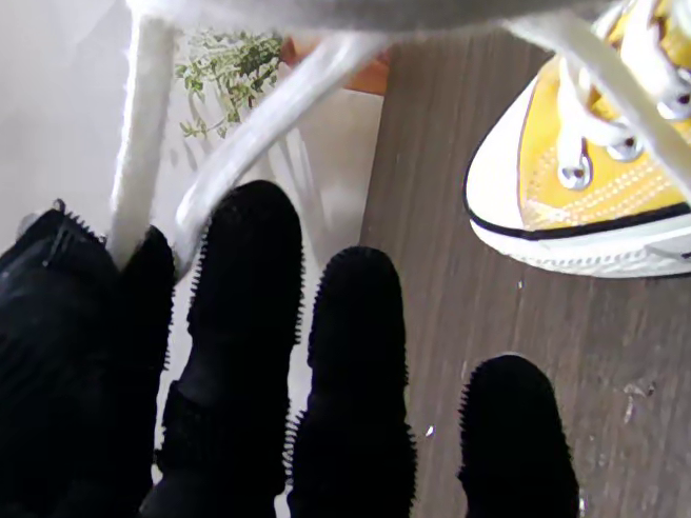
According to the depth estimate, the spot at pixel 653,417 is 187 millimetres from the camera.
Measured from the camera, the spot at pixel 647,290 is 201 millimetres away.
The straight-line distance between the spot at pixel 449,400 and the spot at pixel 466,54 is 213 millimetres.
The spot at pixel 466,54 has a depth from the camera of 382 millimetres.
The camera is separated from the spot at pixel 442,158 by 381 millimetres.
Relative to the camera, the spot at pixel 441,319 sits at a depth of 321 millimetres.
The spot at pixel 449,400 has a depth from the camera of 292 millimetres.
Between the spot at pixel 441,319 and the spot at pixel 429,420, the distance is 52 millimetres.
